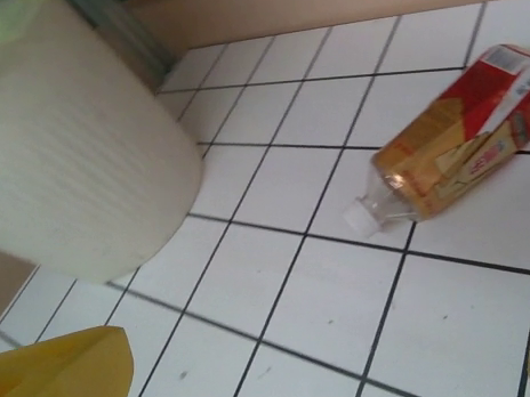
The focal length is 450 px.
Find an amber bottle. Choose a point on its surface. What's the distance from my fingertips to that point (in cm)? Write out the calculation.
Where the fingertips would meet: at (329, 347), depth ≈ 9.3 cm
Amber bottle: at (457, 160), depth ≈ 32.1 cm
Forward = object depth − fingertip depth = 32.1 − 9.3 = 22.8 cm
Right of the fingertips ≈ 9.6 cm
Down from the fingertips ≈ -5.0 cm
Total distance = √(forward² + right² + down²) = √(22.8² + 9.6² + (-5.0)²) = 25.2 cm
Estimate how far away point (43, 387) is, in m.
0.066
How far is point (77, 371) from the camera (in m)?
0.074
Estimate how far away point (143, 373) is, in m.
0.411
